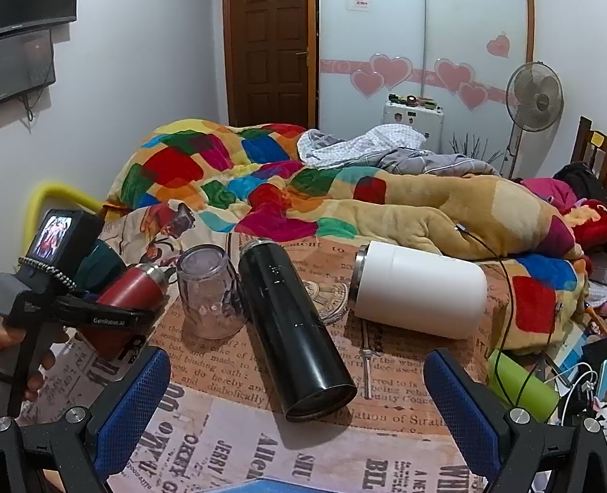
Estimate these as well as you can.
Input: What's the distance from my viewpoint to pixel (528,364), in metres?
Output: 0.412 metres.
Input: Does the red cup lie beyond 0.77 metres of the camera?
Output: No.
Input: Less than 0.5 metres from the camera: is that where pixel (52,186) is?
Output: No.
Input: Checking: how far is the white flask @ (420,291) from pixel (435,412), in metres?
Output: 0.119 metres.
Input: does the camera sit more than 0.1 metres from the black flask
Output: Yes.
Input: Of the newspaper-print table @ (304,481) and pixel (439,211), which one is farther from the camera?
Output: Pixel (439,211).
